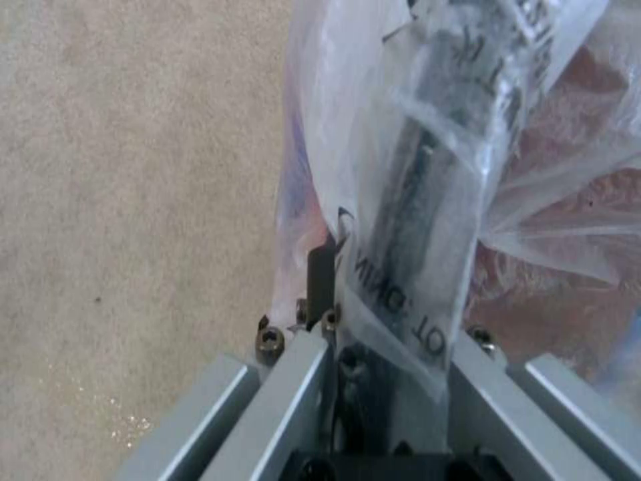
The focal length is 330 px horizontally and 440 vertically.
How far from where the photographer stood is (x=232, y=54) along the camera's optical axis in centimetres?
46.7

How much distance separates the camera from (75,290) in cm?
45.2

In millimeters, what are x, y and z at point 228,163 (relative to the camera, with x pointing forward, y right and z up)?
(471, -132, 83)

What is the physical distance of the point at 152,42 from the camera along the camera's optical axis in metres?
0.455

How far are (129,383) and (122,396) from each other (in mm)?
18

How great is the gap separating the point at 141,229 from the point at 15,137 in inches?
7.48

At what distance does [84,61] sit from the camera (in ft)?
1.472

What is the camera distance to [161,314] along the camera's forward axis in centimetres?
46.7

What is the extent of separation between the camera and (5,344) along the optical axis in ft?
1.456

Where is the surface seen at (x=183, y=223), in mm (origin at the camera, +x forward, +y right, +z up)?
(467, -197, 18)

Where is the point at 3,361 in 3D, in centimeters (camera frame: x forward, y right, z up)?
(44.4, -43.6, -12.5)

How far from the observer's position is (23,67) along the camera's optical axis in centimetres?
44.2

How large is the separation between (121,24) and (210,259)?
0.276 m

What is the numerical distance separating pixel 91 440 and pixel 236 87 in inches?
16.91

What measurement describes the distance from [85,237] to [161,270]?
4.27 inches

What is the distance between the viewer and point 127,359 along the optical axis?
18.18 inches

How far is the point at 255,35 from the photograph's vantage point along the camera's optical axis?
1.539ft

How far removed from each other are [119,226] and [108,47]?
0.188 meters
